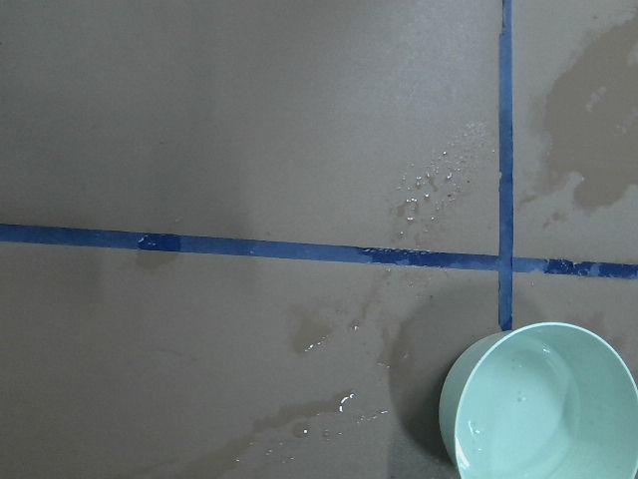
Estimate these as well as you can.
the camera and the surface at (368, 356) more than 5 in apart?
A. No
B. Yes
B
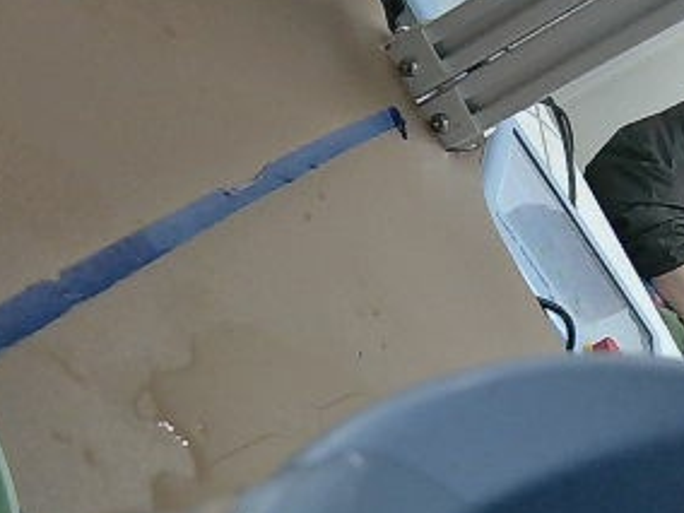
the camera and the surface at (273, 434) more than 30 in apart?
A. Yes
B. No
B
